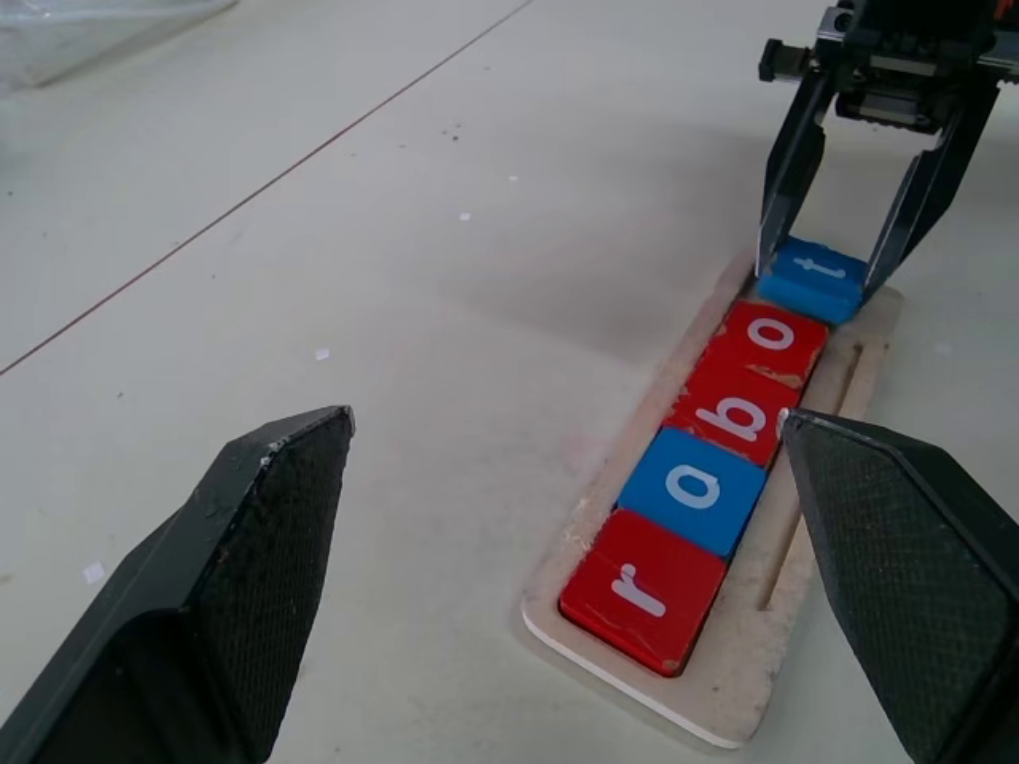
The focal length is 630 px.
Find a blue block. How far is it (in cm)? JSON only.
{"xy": [691, 486], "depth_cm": 17.3}
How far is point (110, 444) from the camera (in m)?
0.205
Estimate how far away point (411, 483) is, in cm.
19.0
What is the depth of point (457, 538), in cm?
17.6
